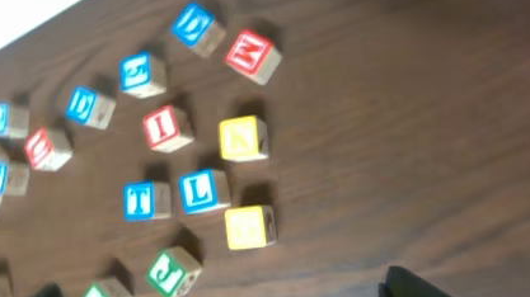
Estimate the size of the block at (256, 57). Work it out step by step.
Actual span ≈ 4.0 cm
Edges: (234, 44), (275, 69)
Span in the image = √((275 - 234)² + (69 - 44)²) = 48 px
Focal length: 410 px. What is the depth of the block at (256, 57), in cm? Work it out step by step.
Depth = focal length × actual span / span in the image = 410 × 4.0 / 48 = 34.2 cm
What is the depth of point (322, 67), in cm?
33.1
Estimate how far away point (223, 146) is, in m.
0.33
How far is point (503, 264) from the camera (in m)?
0.27
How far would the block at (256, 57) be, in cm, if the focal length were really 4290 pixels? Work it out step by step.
Depth = focal length × actual span / span in the image = 4290 × 4.0 / 48 = 357.5 cm
